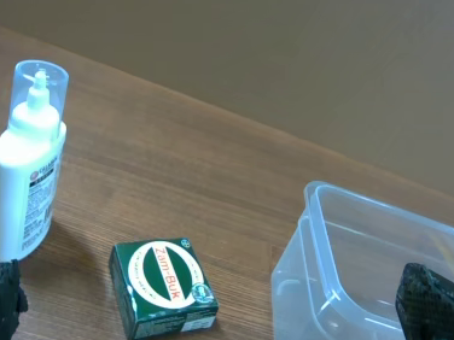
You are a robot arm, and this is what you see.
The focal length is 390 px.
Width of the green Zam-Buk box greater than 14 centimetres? no
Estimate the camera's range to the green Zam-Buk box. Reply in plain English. Maybe 25.9 centimetres.
